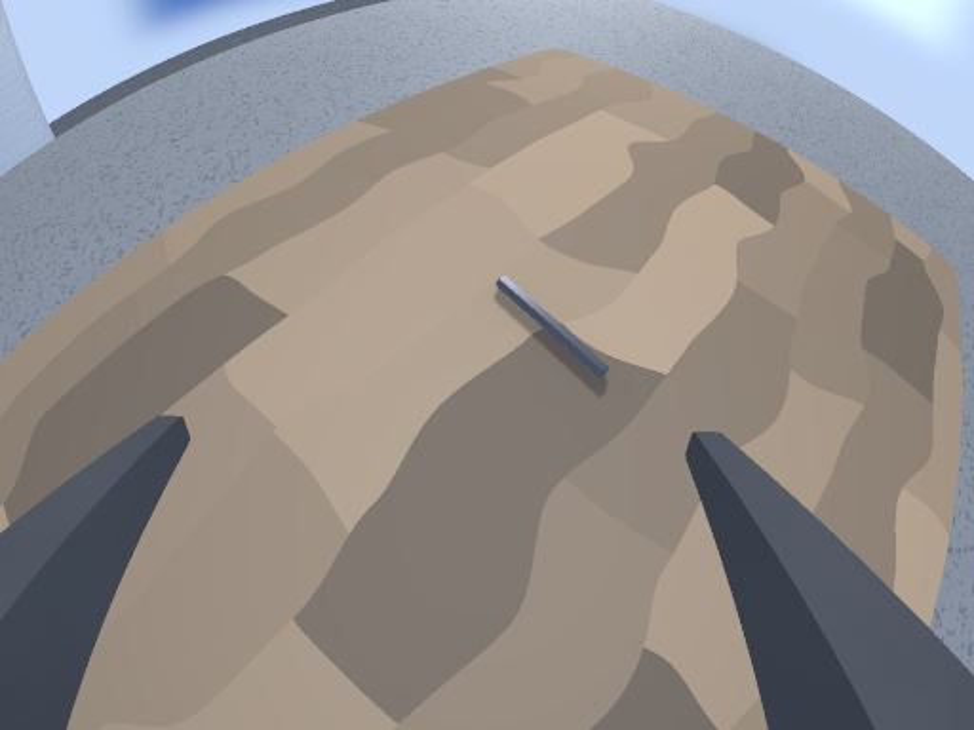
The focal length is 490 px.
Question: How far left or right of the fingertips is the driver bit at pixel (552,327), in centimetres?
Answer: About 4 centimetres to the right, I think.

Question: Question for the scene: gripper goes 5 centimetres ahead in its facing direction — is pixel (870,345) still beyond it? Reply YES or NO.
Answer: YES

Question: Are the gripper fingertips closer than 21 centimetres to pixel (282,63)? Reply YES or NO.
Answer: NO

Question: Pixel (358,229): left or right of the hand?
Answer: Going by the photo, left.

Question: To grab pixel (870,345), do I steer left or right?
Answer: Right, no doubt.

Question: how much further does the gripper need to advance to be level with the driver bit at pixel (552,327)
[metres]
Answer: 0.09 metres forward.

